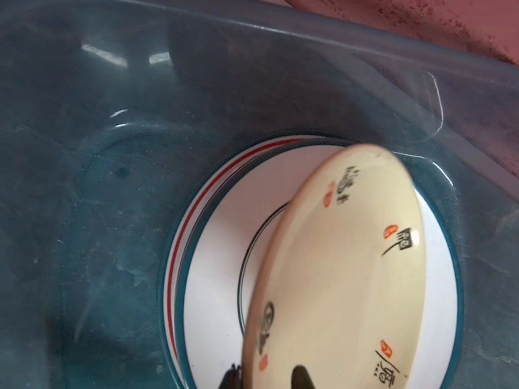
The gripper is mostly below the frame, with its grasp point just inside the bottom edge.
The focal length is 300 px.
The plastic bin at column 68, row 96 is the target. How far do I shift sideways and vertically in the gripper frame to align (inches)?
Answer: 4.8 in left; 2.5 in up
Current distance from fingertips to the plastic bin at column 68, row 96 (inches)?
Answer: 7.7 in
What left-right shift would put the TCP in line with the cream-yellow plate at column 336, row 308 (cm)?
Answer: 3.5 cm right
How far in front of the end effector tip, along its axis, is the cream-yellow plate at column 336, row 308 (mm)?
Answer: 49 mm
